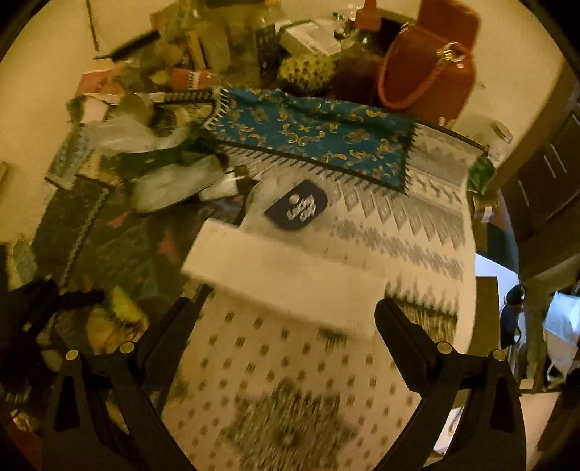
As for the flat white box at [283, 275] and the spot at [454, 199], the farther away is the spot at [454, 199].
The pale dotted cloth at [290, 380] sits 0.140 metres from the camera.
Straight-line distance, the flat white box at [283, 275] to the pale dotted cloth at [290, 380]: 0.080 metres.
